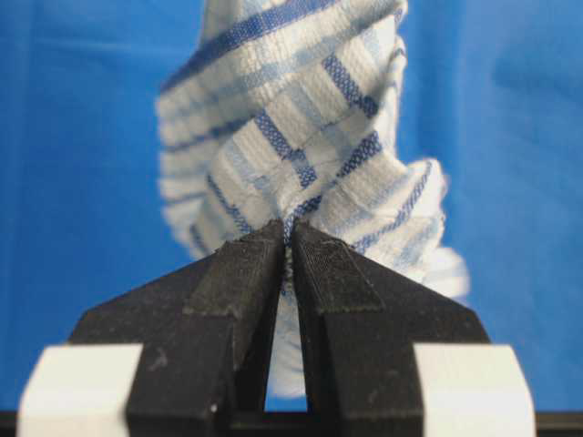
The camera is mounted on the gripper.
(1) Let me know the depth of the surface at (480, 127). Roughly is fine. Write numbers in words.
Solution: forty-two centimetres
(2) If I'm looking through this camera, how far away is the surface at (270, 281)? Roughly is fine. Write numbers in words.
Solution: thirteen centimetres
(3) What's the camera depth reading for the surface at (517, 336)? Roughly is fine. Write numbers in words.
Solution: forty centimetres
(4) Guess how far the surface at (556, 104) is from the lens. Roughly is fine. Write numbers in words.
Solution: forty-three centimetres
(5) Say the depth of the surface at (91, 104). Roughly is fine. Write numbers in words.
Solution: forty-one centimetres
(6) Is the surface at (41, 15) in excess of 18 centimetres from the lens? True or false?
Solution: true
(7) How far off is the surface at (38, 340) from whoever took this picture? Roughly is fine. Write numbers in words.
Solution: thirty-nine centimetres
